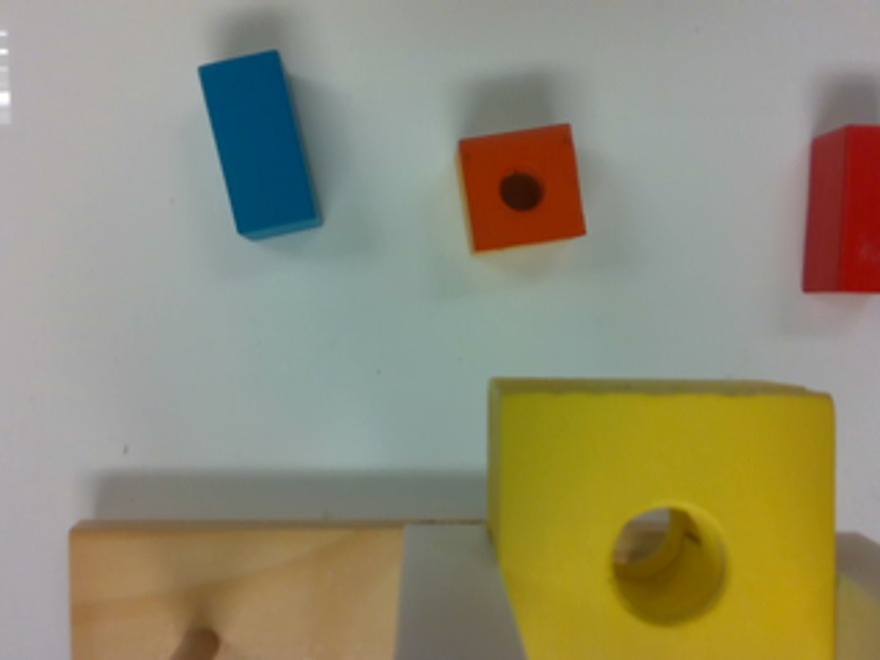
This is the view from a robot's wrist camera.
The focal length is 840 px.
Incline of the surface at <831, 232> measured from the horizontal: 84 degrees
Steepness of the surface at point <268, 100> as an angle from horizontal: 1 degree
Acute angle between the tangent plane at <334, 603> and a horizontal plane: 2 degrees
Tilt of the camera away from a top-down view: 3 degrees
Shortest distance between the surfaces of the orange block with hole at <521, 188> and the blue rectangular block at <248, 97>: 5.2 cm
